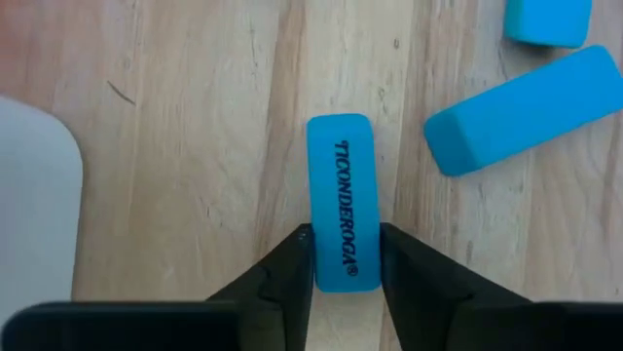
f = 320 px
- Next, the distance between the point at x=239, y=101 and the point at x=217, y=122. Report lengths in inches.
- Roughly 0.4 inches in a straight line.
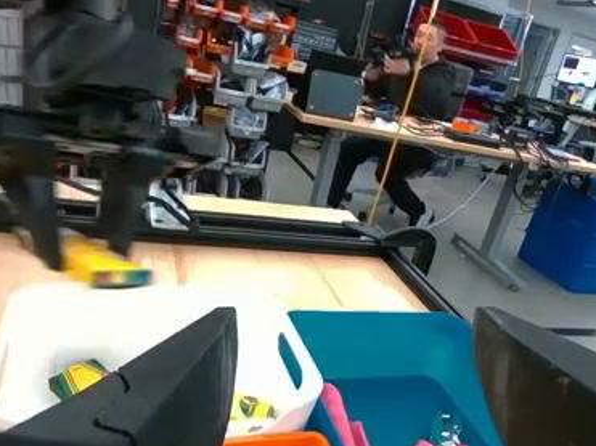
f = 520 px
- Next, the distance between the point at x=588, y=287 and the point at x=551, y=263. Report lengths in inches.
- Roughly 9.8 inches in a straight line.
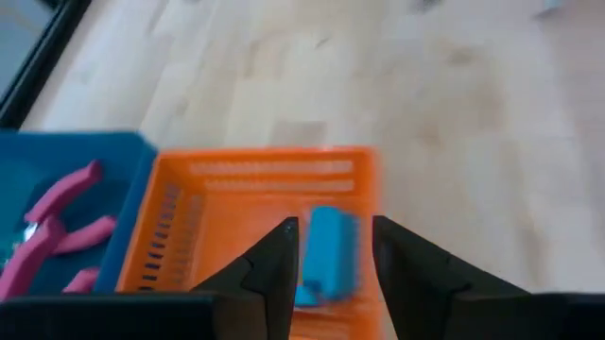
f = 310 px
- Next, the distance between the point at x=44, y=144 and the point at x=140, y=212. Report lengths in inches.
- Roughly 5.5 inches in a straight line.
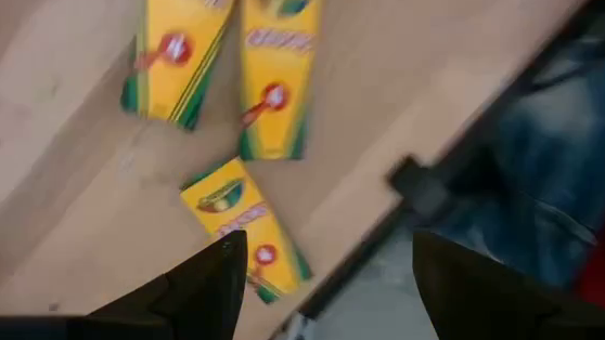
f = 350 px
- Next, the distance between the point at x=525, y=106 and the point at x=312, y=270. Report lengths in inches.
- Roughly 7.0 inches in a straight line.
